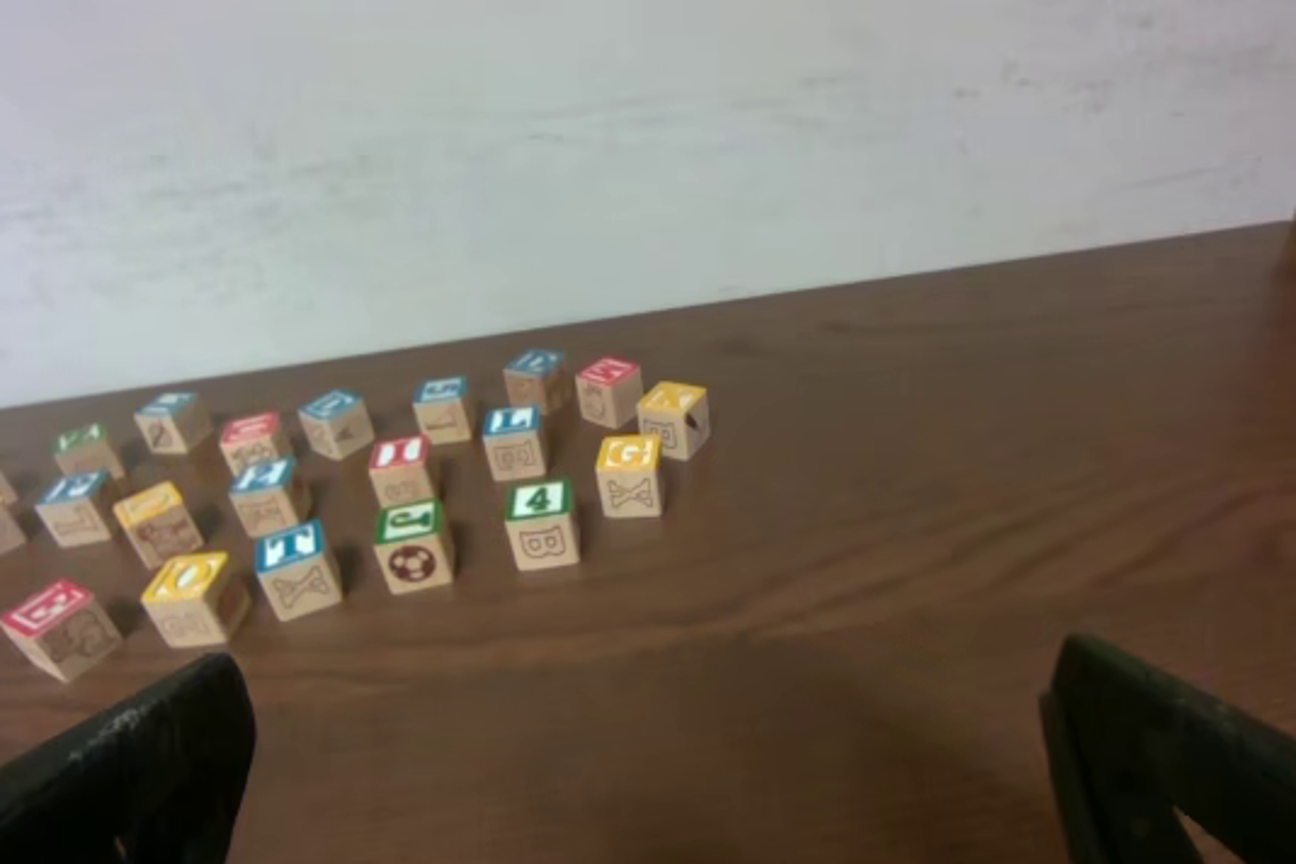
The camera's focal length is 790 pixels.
<question>For a robot that picked up the wooden cube near x=297, y=573, which way would it carry it to reach the block near x=61, y=629, left or right in the frame?</question>
<answer>left</answer>
<question>Is a gripper opening of 1.3 cm too small to fit around the wooden cube near x=297, y=573? Answer yes or no.</question>
<answer>yes</answer>
